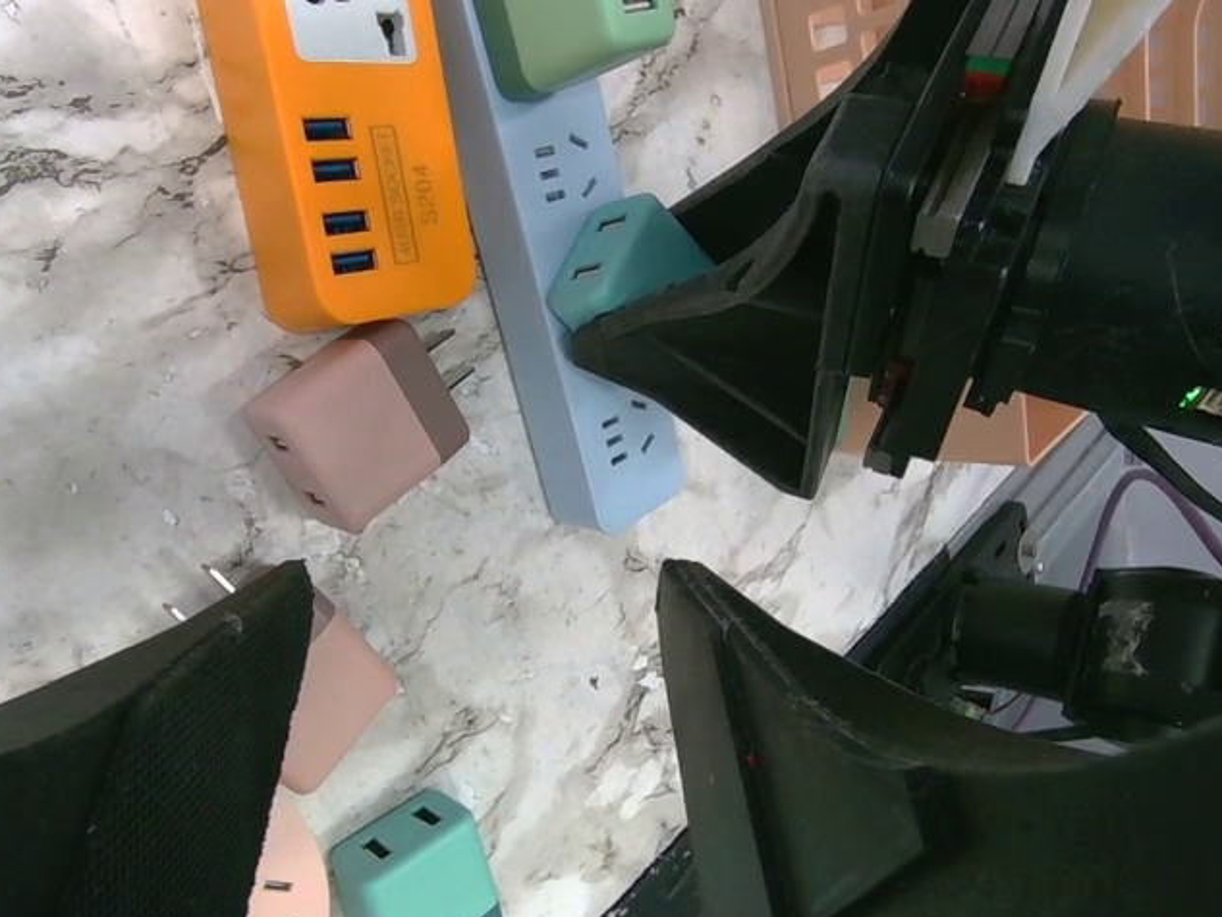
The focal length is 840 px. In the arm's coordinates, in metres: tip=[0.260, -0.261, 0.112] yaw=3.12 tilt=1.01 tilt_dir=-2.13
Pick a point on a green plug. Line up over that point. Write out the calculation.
Green plug: at (555, 39)
Going straight down, the gripper lands at: (261, 524)
Offset right in the picture ≈ 0.053 m
Offset up in the picture ≈ 0.123 m
Picture right, in the arm's axes = (cos(yaw), sin(yaw)) = (cos(3.12), sin(3.12)) = (-1.000, 0.022)
Picture up, in the arm's axes = (-sin(yaw), cos(yaw)) = (-0.022, -1.000)
Move = offset right × picture right + offset up × picture up = 0.053 × (-1.000, 0.022) + 0.123 × (-0.022, -1.000) = (-0.056, -0.122) m
Target = tip + move = (0.260, -0.261) + (-0.056, -0.122) = (0.204, -0.383) m
Distance to move = √((-0.056)² + (-0.122)²) = 0.134 m
Already lined up (within 0.02 m)? 0.134 ≥ 0.02, so no
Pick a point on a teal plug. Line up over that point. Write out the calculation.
Teal plug: at (634, 255)
Going straight down, the gripper lands at: (261, 524)
Offset right in the picture ≈ 0.086 m
Offset up in the picture ≈ 0.074 m
Picture right, in the arm's axes = (cos(yaw), sin(yaw)) = (cos(3.12), sin(3.12)) = (-1.000, 0.022)
Picture up, in the arm's axes = (-sin(yaw), cos(yaw)) = (-0.022, -1.000)
Move = offset right × picture right + offset up × picture up = 0.086 × (-1.000, 0.022) + 0.074 × (-0.022, -1.000) = (-0.088, -0.072) m
Target = tip + move = (0.260, -0.261) + (-0.088, -0.072) = (0.172, -0.333) m
Distance to move = √((-0.088)² + (-0.072)²) = 0.114 m
Already lined up (within 0.02 m)? 0.114 ≥ 0.02, so no
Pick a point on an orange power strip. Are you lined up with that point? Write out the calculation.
Orange power strip: at (327, 68)
Going straight down, the gripper lands at: (261, 524)
Offset right in the picture ≈ 0.005 m
Offset up in the picture ≈ 0.111 m
Picture right, in the arm's axes = (cos(yaw), sin(yaw)) = (cos(3.12), sin(3.12)) = (-1.000, 0.022)
Picture up, in the arm's axes = (-sin(yaw), cos(yaw)) = (-0.022, -1.000)
Move = offset right × picture right + offset up × picture up = 0.005 × (-1.000, 0.022) + 0.111 × (-0.022, -1.000) = (-0.007, -0.111) m
Target = tip + move = (0.260, -0.261) + (-0.007, -0.111) = (0.253, -0.372) m
Distance to move = √((-0.007)² + (-0.111)²) = 0.111 m
Lined up (within 0.02 m)? 0.111 ≥ 0.02, so no
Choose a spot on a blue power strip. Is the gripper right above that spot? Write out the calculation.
Blue power strip: at (537, 149)
Going straight down, the gripper lands at: (261, 524)
Offset right in the picture ≈ 0.072 m
Offset up in the picture ≈ 0.107 m
Picture right, in the arm's axes = (cos(yaw), sin(yaw)) = (cos(3.12), sin(3.12)) = (-1.000, 0.022)
Picture up, in the arm's axes = (-sin(yaw), cos(yaw)) = (-0.022, -1.000)
Move = offset right × picture right + offset up × picture up = 0.072 × (-1.000, 0.022) + 0.107 × (-0.022, -1.000) = (-0.074, -0.105) m
Target = tip + move = (0.260, -0.261) + (-0.074, -0.105) = (0.186, -0.366) m
Distance to move = √((-0.074)² + (-0.105)²) = 0.128 m
Lined up (within 0.02 m)? 0.128 ≥ 0.02, so no
